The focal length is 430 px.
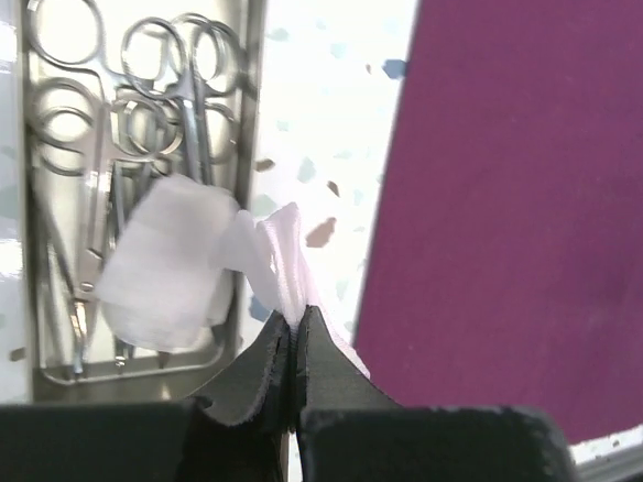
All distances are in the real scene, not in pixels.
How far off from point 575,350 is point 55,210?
1.385 feet

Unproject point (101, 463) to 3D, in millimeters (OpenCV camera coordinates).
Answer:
(-16, 16, 31)

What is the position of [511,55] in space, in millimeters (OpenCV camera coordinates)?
(122, -119, 273)

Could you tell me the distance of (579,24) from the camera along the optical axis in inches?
11.51

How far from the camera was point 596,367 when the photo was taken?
41.5cm

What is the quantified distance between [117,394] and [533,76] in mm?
317

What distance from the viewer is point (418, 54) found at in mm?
243

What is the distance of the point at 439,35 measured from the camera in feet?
0.807

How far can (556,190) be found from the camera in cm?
32.5

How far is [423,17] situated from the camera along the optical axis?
0.781 feet

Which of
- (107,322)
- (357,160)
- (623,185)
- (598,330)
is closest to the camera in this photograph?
(107,322)

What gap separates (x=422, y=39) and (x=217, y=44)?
0.384 feet

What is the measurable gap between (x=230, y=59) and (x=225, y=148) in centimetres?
4.1

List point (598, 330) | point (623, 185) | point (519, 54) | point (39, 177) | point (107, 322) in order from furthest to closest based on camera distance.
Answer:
1. point (598, 330)
2. point (623, 185)
3. point (519, 54)
4. point (107, 322)
5. point (39, 177)

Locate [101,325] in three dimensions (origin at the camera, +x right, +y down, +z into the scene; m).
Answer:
(-0.105, 0.040, 0.204)

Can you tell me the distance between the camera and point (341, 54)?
0.225m

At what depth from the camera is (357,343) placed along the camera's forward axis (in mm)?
276

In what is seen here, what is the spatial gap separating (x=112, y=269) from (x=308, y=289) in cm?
9.5

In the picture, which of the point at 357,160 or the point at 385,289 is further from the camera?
the point at 385,289

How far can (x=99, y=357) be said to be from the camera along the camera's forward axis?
20.8 centimetres

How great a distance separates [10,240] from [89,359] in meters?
0.066

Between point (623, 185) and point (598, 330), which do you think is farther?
point (598, 330)

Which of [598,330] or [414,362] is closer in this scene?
[414,362]
